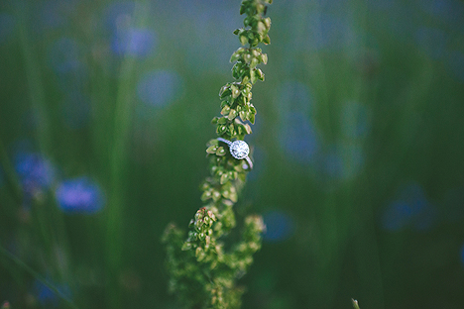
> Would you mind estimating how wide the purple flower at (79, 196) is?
3.7 cm
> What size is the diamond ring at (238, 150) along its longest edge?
1.9 cm
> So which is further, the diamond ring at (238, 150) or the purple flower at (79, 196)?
The purple flower
